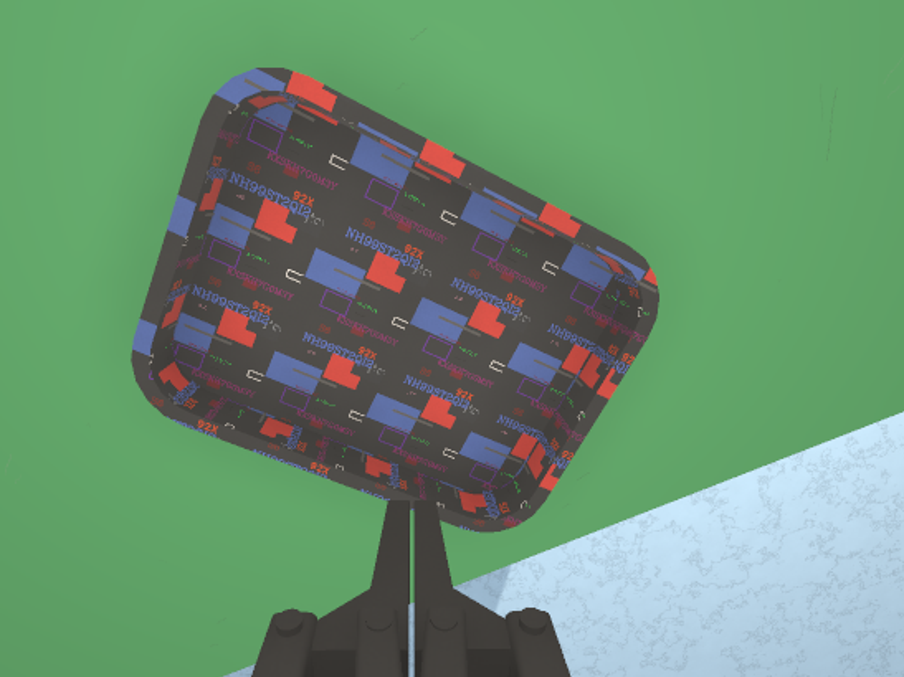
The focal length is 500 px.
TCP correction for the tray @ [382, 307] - 13 mm to the left, 29 mm up
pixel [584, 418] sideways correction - 78 mm to the right
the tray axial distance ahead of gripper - 120 mm
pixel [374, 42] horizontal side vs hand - left
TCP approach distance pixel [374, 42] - 123 mm
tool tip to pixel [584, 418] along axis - 99 mm
